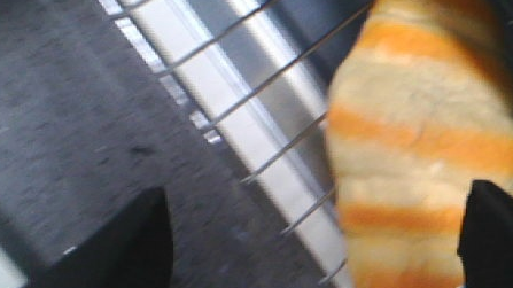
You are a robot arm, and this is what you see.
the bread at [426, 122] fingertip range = 77 mm
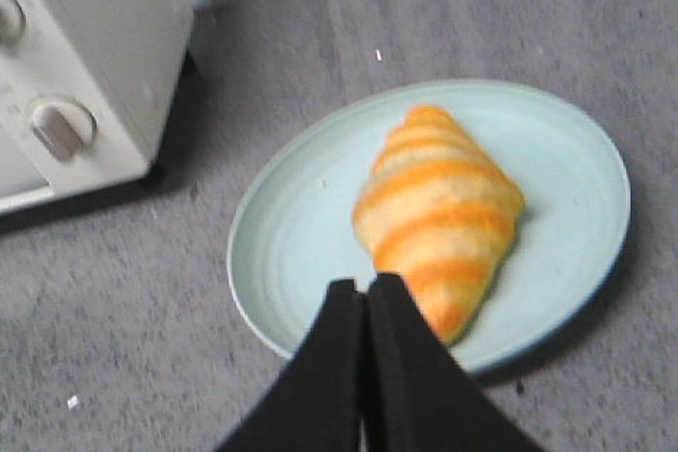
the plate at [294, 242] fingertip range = 280 mm
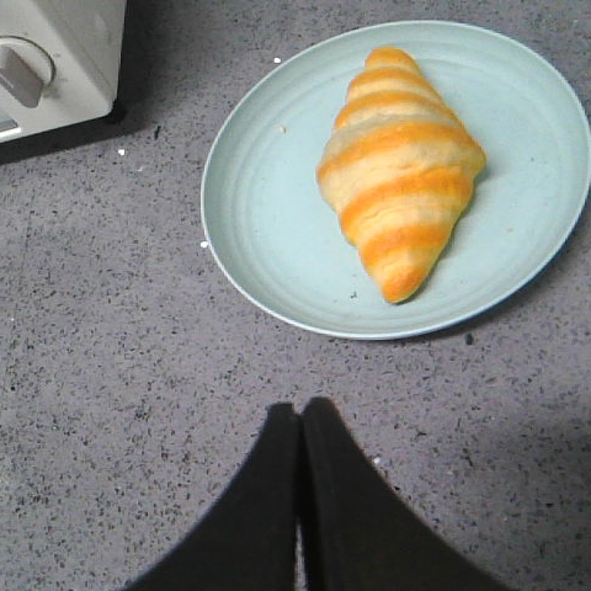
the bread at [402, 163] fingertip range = 198 mm
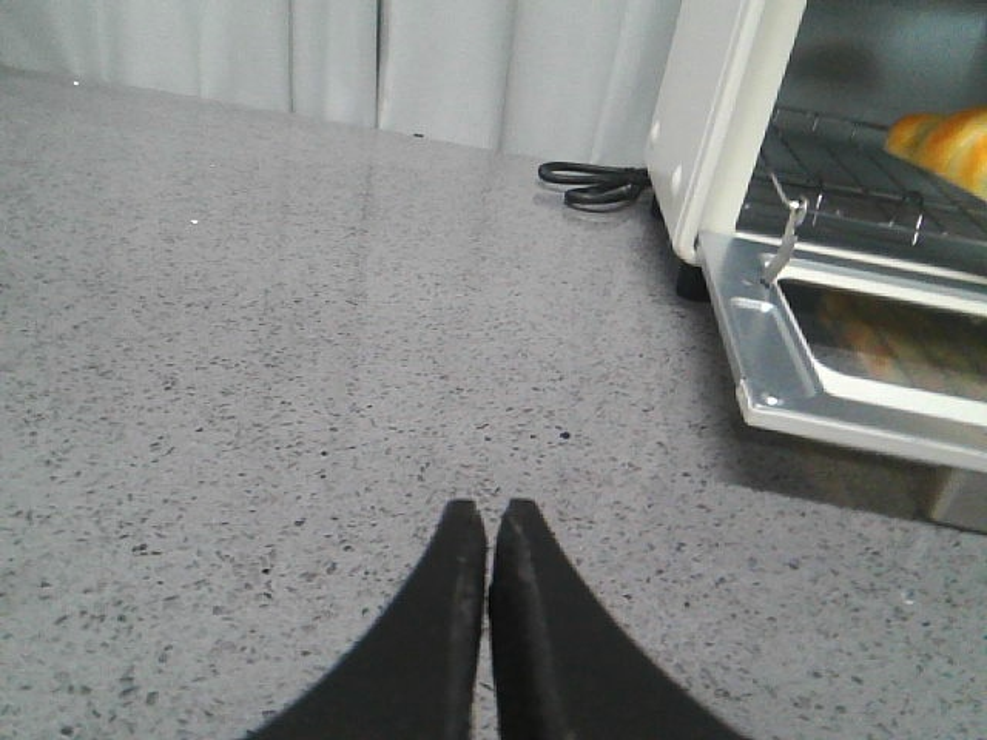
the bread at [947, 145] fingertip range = 371 mm
